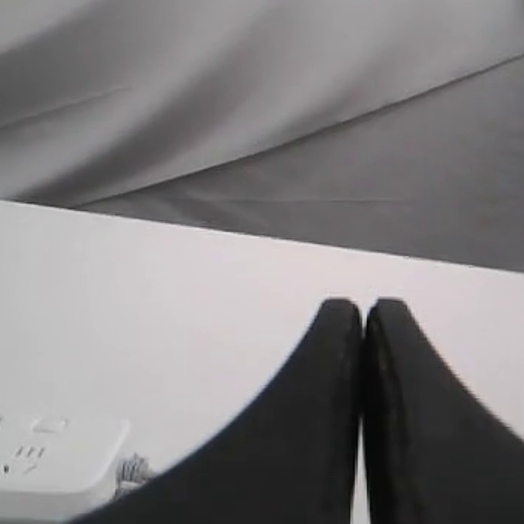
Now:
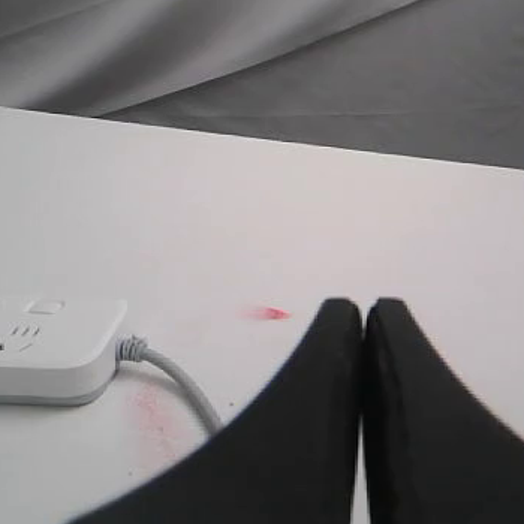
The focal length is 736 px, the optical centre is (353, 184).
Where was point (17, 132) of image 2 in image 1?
[25, 228]
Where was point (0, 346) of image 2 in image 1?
[5, 468]
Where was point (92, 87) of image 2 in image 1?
[100, 170]
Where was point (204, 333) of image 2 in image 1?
hidden
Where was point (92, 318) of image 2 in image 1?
[95, 437]
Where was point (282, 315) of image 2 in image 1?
hidden
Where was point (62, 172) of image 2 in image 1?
[68, 272]
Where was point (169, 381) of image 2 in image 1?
hidden
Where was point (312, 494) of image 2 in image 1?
on the gripper
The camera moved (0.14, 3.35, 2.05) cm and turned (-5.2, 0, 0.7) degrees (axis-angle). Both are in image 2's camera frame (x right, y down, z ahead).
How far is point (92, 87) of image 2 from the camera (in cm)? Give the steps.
In image 1: (100, 170)
Lens distortion: small
Corrected for the turn = (100, 170) rotated by (5.2, 0, -0.7) degrees = (98, 106)
Disparity in y = 106 - 87 = 19 px
Pixels from centre = 106 - 184 = -78 px
Depth = (focal length * move down - pixels from centre * move ahead) / disparity = (736 * 3.35 - (-78) * 2.05) / 19 = (2465.6 - (-159.9)) / 19 = 2625.5 / 19 = 138.2 cm
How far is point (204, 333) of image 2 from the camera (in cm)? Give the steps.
In image 1: hidden, so can't triangulate
Depth ≈ 47.5 cm
